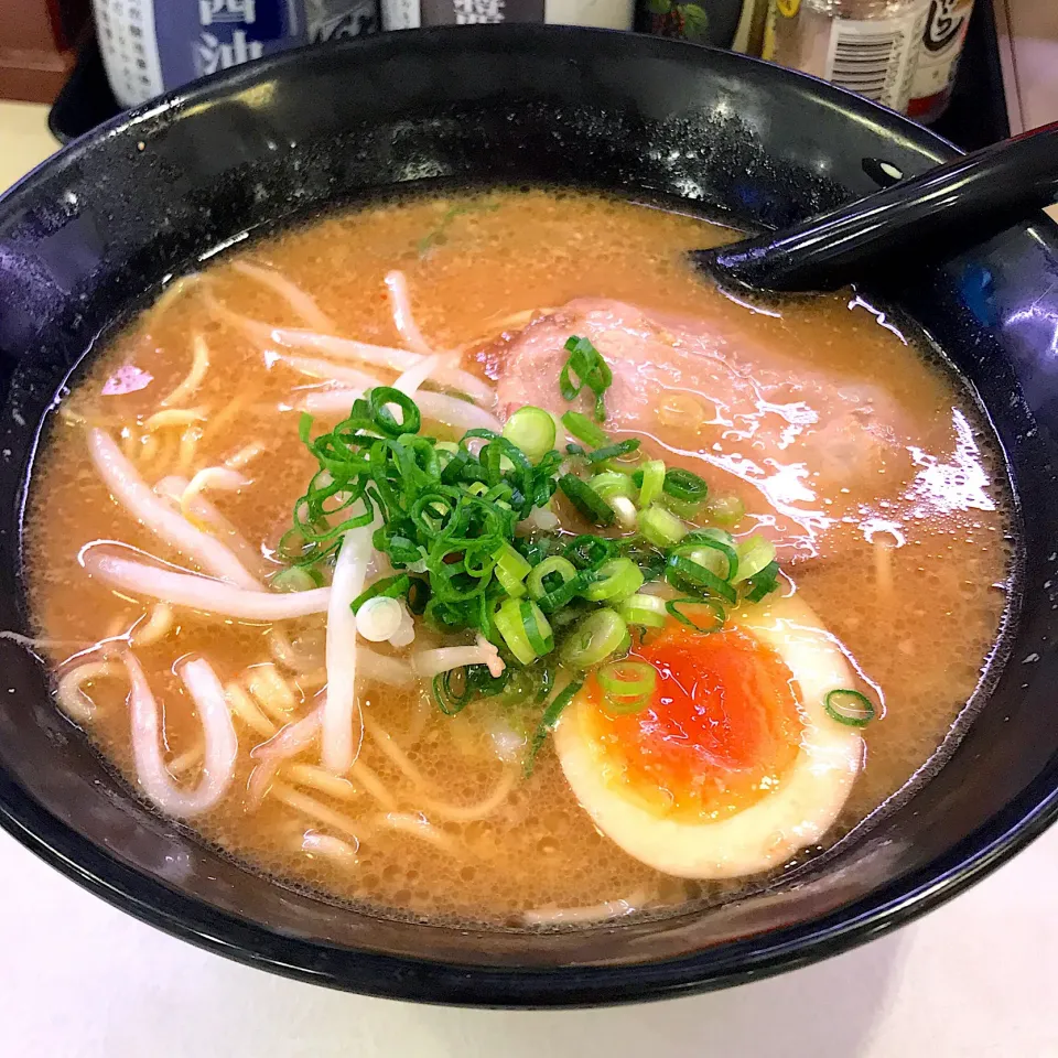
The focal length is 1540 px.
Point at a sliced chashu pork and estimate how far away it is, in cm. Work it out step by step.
Position in the image: (721, 414)
Edges: (506, 335), (903, 477)
Apparent size = √((903 - 506)² + (477 - 335)²) = 422 px
Real size ≈ 8.1 cm
Distance = focal length × real size / apparent size = 1540 × 8.1 / 422 = 29.6 cm
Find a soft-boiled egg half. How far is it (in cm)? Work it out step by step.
Position in the image: (720, 745)
Edges: (596, 824), (848, 664)
Apparent size = √((848 - 596)² + (824 - 664)²) = 299 px
Real size ≈ 4.7 cm
Distance = focal length × real size / apparent size = 1540 × 4.7 / 299 = 24.2 cm
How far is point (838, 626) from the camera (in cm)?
26.5
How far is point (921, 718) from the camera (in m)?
0.26
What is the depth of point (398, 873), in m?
0.24
